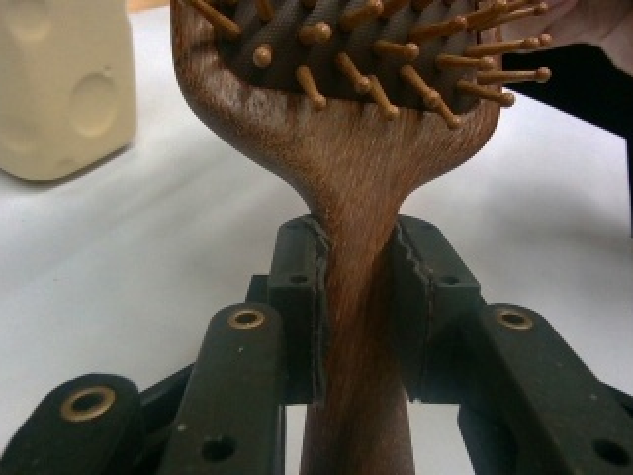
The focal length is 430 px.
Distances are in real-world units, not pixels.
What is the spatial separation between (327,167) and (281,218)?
0.175 metres

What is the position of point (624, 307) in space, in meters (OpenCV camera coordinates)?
(0.189, 0.043, 0.262)

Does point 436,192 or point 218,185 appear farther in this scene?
point 436,192

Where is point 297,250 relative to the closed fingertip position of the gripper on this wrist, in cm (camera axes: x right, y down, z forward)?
(-1.3, -0.5, -3.2)

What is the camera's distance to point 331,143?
0.082 metres

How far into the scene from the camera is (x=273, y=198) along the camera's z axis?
0.268 metres

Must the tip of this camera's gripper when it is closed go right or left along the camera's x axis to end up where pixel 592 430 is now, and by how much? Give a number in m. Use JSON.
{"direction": "right", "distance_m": 0.022}

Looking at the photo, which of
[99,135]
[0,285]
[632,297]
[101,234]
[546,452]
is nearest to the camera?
[546,452]

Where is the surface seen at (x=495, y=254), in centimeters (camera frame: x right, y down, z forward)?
(11.4, 1.1, 27.4)

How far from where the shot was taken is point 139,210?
0.780ft

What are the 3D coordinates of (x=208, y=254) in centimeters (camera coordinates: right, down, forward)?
(-5.6, 0.9, 22.5)

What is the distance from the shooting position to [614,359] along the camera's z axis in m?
0.229

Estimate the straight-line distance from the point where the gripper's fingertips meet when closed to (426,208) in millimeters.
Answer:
193

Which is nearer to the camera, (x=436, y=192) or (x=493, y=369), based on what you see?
(x=493, y=369)

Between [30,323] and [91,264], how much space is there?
0.124 feet

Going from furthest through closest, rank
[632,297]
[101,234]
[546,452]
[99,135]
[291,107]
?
1. [632,297]
2. [99,135]
3. [101,234]
4. [291,107]
5. [546,452]

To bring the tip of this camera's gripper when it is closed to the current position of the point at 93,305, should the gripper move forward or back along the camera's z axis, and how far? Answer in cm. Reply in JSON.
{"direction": "forward", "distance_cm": 7.6}

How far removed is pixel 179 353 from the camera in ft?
0.596

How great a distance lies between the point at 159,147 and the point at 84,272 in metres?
0.112

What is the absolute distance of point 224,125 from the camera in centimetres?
8.1

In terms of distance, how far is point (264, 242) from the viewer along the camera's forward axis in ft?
0.786

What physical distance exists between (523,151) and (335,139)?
36.2 cm

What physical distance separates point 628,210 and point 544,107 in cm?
17.8

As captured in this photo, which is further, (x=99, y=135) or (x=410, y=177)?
(x=99, y=135)

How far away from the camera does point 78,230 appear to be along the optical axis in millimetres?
218

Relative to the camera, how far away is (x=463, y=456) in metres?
0.175

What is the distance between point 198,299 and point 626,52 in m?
0.204
